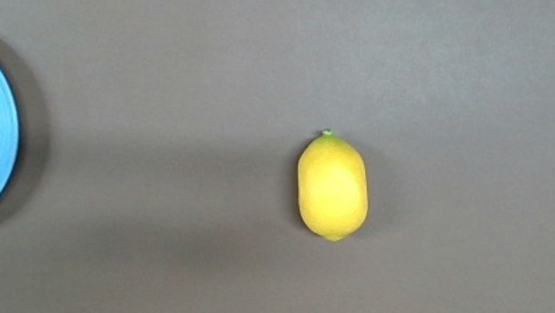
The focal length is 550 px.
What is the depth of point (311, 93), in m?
0.494
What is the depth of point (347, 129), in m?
0.496
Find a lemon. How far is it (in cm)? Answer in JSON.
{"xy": [331, 186], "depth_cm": 44.1}
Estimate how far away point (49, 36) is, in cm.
49.2
